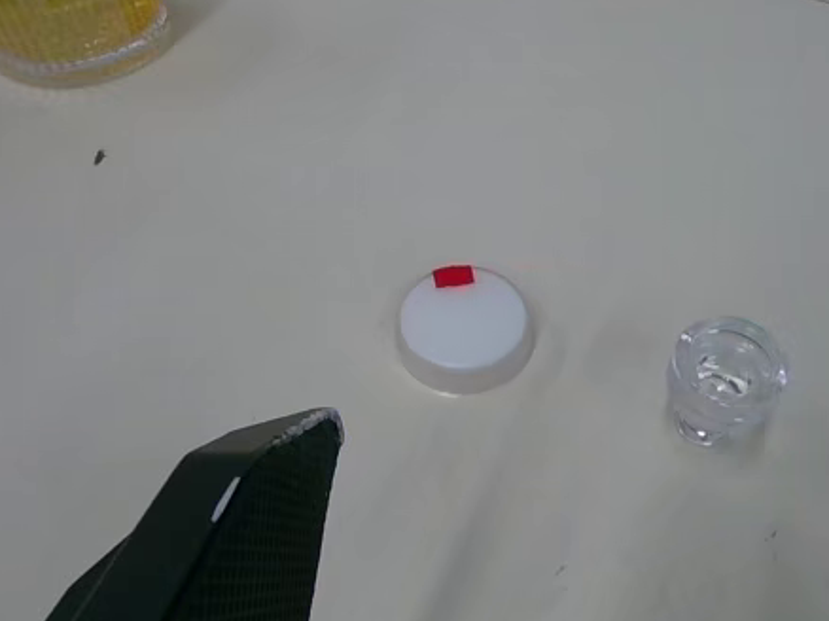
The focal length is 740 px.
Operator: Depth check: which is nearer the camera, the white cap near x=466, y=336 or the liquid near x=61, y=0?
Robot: white cap
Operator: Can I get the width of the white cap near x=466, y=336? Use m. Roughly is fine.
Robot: 0.04
